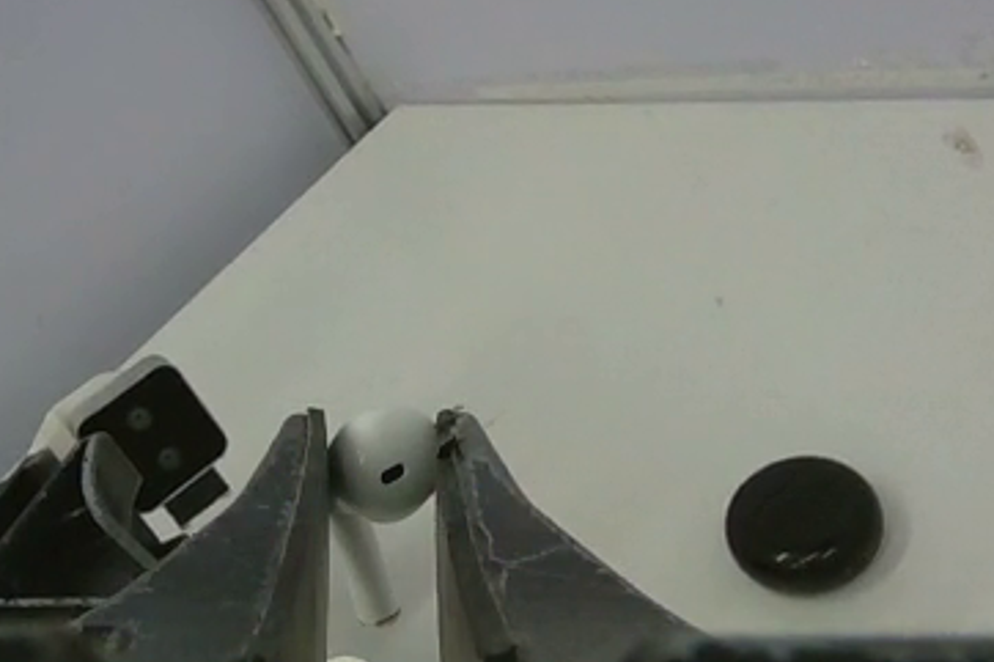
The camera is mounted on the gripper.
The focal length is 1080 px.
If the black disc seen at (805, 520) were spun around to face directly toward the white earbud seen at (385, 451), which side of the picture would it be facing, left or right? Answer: left
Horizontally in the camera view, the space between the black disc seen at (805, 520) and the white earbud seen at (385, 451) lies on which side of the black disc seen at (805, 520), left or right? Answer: left
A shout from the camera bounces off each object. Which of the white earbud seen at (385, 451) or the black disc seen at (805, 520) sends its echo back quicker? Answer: the white earbud
